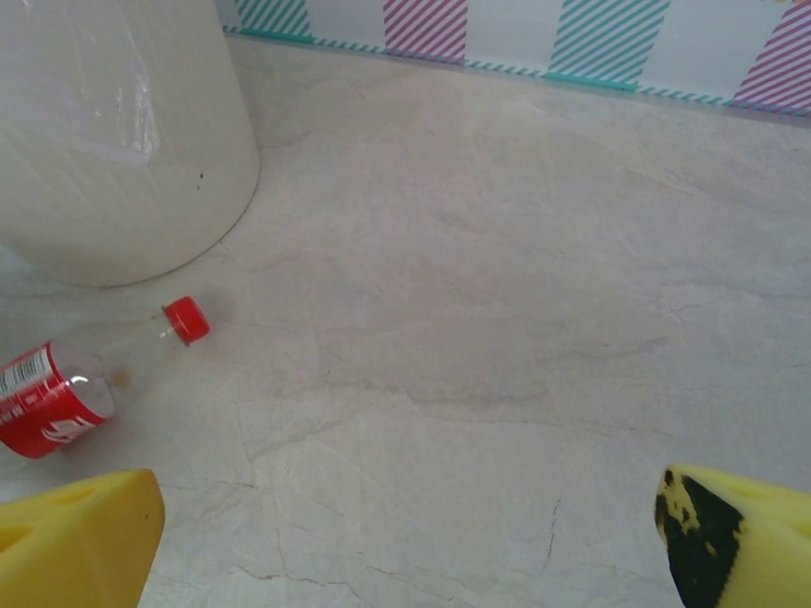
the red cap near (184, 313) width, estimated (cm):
2
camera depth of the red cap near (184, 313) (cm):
35
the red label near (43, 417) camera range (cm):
29
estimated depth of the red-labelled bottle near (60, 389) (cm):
29
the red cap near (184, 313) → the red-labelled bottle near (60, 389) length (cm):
9
